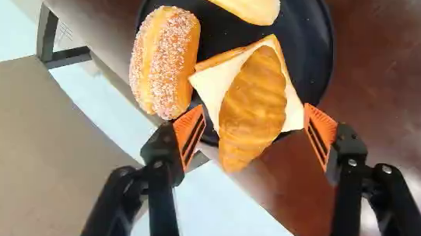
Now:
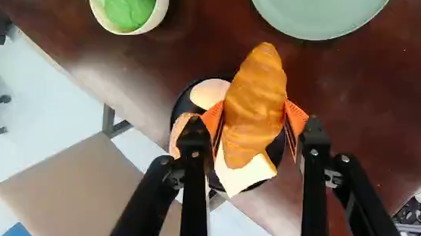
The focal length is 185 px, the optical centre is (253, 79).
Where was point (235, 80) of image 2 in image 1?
moved
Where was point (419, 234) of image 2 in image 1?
hidden
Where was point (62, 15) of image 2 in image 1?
out of view
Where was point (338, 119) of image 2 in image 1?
[418, 61]
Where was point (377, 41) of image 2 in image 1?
out of view
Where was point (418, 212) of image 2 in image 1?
hidden
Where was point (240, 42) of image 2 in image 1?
out of view
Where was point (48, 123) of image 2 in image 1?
out of view
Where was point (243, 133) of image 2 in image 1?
moved
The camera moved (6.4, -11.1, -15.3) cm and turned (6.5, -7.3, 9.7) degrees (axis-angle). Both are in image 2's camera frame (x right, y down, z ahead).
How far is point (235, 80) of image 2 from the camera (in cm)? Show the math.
In image 1: it moved, so can't triangulate
Estimated depth ≈ 18.4 cm
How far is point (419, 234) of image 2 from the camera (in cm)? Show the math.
In image 1: hidden, so can't triangulate
Estimated depth ≈ 54.2 cm
